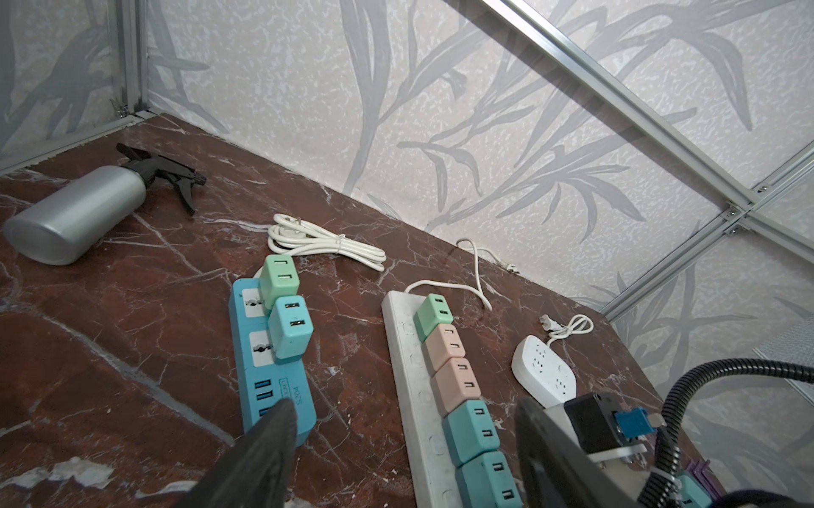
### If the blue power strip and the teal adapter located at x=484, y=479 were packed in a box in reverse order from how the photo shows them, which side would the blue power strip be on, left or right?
right

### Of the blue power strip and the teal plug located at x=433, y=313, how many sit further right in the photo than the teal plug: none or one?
none

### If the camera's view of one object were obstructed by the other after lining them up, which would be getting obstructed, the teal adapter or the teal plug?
the teal plug

